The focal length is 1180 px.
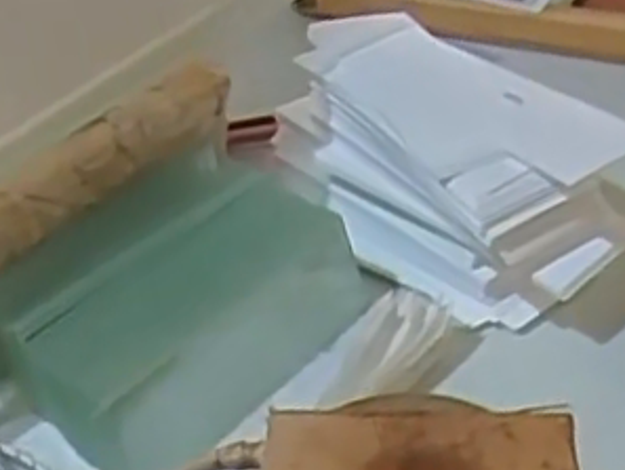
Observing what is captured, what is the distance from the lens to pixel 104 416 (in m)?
0.452

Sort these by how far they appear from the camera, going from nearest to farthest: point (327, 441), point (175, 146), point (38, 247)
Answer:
point (327, 441), point (38, 247), point (175, 146)

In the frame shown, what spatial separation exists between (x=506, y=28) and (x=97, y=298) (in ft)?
1.036

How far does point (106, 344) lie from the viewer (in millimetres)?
450

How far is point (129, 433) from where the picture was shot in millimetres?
466

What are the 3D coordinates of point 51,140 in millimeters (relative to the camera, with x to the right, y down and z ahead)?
(-105, -38, 469)

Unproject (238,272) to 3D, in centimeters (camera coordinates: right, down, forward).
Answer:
(-3.1, 1.6, 48.5)

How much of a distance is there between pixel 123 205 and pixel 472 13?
263 millimetres

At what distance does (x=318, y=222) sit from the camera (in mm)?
509

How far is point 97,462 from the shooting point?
45.9 centimetres

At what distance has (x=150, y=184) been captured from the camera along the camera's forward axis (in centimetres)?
51.9

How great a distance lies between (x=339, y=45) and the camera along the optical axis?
1.836 ft

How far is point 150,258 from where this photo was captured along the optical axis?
0.478 metres

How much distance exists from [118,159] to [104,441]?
12.4 cm

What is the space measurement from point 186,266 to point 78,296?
0.047 m

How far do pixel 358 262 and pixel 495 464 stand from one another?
0.571 ft

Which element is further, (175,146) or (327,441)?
(175,146)

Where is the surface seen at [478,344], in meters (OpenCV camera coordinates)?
(0.068, 0.045, 0.492)

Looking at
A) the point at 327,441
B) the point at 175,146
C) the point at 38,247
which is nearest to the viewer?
the point at 327,441

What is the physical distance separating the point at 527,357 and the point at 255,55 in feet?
0.616

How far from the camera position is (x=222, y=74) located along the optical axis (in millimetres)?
547

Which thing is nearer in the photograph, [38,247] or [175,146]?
[38,247]
